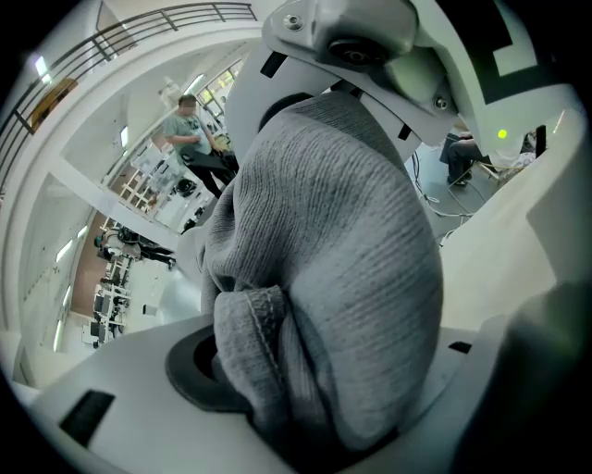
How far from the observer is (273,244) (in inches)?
3.42

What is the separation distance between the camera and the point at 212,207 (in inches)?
93.32

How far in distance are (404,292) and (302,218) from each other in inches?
2.52

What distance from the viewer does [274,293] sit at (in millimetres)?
81

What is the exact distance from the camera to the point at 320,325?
70 millimetres

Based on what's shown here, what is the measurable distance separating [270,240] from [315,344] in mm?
69

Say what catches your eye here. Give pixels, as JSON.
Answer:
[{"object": "person", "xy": [190, 121]}]

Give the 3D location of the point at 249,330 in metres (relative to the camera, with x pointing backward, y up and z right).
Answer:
(-0.064, -0.049, -0.025)

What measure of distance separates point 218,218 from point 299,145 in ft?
0.27

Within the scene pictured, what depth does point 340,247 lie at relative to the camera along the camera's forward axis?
68 mm

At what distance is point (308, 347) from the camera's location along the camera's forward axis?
7.1 cm

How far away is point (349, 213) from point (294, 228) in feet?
0.10

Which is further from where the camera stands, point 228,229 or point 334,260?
point 228,229

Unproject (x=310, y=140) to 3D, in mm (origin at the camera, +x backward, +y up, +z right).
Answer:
(-67, 54, 8)

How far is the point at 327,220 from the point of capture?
0.07 metres

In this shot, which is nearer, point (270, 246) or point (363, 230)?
point (363, 230)

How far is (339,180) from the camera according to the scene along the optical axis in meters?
0.06
